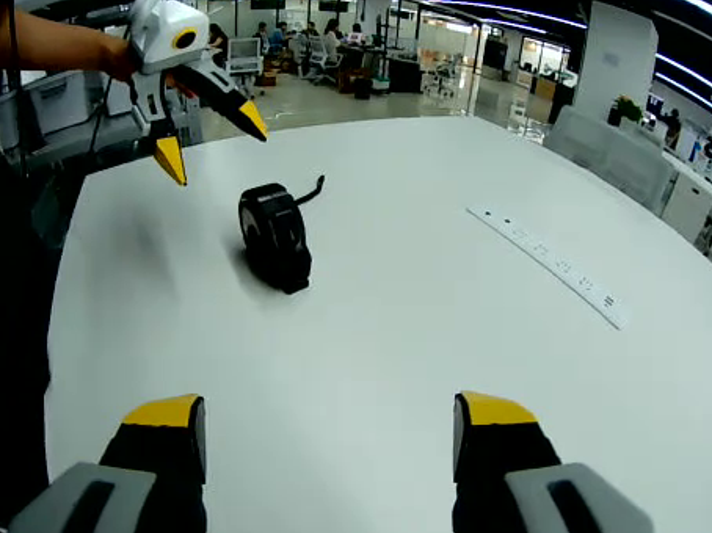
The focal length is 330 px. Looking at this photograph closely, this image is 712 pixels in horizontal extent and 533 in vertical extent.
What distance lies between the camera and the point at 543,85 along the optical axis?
4540mm

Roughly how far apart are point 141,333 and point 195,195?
260 millimetres

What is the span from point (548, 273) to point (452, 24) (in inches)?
257.08

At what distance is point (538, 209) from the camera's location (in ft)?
1.708

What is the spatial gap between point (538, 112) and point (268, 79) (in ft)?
14.432

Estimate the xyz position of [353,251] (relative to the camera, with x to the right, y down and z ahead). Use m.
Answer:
(-0.003, -0.017, 0.378)

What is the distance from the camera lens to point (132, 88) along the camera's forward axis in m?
0.244

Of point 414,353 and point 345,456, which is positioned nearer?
point 345,456

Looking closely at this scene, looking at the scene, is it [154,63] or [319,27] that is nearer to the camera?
[154,63]

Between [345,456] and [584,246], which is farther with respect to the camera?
[584,246]

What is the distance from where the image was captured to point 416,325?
0.994 feet

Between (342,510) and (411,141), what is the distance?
69.7 centimetres

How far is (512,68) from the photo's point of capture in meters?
4.880

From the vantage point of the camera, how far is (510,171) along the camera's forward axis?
2.102 ft

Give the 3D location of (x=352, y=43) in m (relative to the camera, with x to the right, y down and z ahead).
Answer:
(-0.004, -3.511, 4.381)

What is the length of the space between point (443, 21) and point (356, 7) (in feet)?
5.432

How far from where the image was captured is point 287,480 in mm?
185

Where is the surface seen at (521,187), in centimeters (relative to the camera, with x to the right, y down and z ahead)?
(32.9, -14.9, 58.4)

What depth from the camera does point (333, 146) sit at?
0.630 metres

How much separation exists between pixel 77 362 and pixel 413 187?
0.512 meters

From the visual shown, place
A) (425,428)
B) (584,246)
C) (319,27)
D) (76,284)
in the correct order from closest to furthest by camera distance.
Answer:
1. (425,428)
2. (76,284)
3. (584,246)
4. (319,27)

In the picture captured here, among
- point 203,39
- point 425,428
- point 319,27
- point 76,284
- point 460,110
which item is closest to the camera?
point 425,428

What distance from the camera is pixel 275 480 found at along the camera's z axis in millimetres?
183
